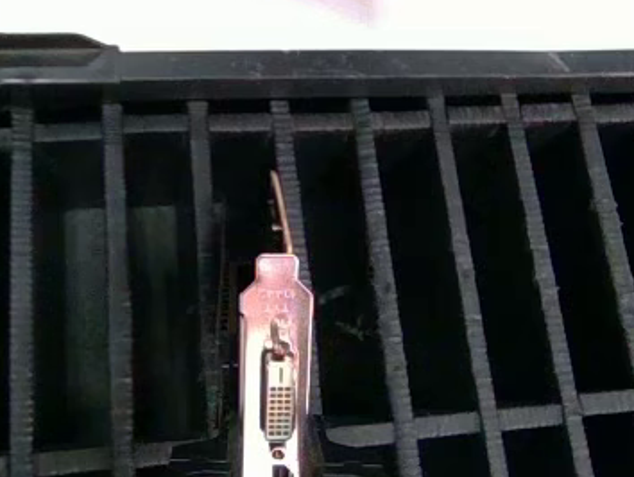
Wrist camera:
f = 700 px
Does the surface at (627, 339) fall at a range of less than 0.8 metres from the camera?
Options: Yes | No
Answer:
Yes
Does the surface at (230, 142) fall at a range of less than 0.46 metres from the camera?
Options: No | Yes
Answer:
Yes
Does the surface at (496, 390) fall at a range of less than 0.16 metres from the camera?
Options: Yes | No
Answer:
No
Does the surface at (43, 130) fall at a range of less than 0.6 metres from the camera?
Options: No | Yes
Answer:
Yes
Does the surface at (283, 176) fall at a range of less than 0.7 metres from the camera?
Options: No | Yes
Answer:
Yes
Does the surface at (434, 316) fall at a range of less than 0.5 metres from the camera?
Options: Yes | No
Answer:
Yes
